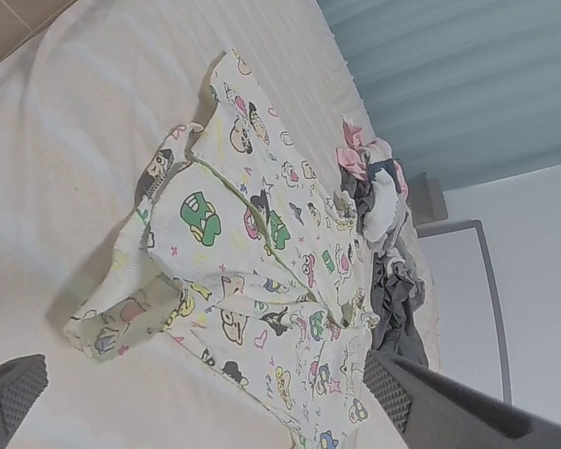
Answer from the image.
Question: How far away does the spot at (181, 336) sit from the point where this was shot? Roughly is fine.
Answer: 25 cm

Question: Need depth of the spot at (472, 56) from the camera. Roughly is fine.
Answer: 151 cm

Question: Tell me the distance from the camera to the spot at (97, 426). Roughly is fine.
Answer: 17 cm

